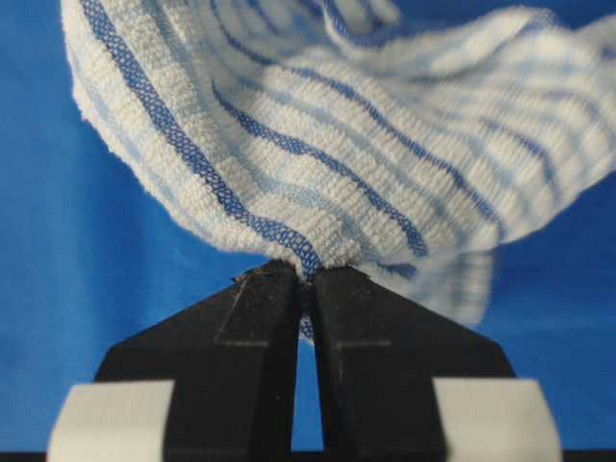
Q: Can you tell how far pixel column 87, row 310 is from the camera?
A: 26.9 centimeters
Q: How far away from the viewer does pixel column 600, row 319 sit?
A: 26.9 centimeters
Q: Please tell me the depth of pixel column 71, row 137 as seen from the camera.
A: 27.1 centimeters
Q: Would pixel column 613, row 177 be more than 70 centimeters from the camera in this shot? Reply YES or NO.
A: NO
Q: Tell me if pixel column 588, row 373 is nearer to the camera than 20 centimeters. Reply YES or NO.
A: NO
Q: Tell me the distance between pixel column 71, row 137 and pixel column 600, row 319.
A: 24.1 centimeters
